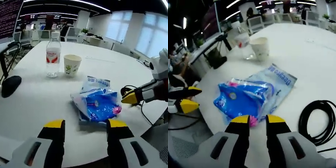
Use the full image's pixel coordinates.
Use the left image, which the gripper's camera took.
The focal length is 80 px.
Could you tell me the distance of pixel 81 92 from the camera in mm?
237

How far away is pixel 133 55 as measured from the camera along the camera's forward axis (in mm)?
2074

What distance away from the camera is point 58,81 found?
0.30 meters

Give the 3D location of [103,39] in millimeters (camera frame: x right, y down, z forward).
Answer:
(1072, -2464, 3888)

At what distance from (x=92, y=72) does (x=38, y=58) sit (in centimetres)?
34.0

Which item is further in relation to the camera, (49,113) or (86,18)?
(86,18)

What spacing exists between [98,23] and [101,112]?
5.85m

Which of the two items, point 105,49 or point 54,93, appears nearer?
point 54,93

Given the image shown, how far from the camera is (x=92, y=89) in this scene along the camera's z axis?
28.1 centimetres

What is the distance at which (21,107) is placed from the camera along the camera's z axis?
0.17 metres

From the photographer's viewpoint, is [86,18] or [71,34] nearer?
[71,34]

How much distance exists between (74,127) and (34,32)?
17.407ft

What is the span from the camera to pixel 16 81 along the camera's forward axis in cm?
21.5

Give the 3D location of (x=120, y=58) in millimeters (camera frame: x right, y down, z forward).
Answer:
(431, -302, 869)

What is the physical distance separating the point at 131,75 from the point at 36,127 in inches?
24.71

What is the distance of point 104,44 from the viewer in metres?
3.18

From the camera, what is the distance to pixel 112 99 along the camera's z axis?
9.16 inches
